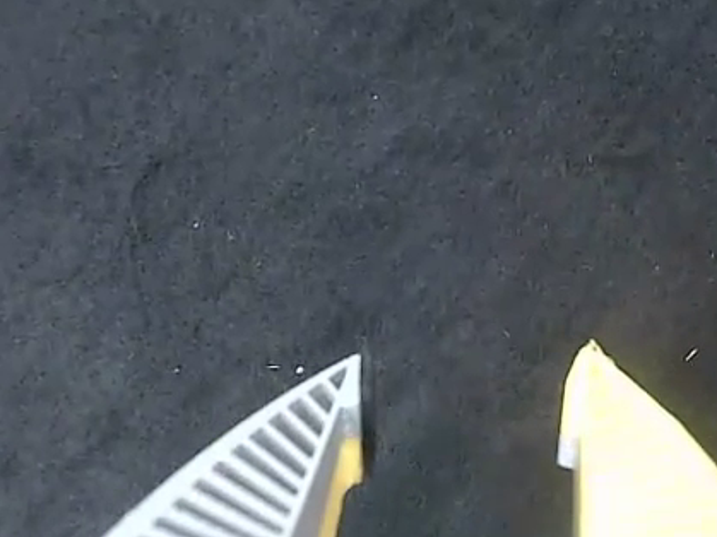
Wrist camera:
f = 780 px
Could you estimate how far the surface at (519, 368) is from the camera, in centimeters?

Around 21.8 centimeters.

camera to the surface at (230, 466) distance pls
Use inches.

Maybe 4.1 inches.

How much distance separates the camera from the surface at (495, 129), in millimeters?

It's about 226 millimeters away.

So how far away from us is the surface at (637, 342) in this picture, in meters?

The surface at (637, 342) sits about 0.218 meters away.

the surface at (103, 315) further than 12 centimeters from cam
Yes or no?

yes

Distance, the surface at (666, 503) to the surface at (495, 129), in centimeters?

It's about 14.9 centimeters.

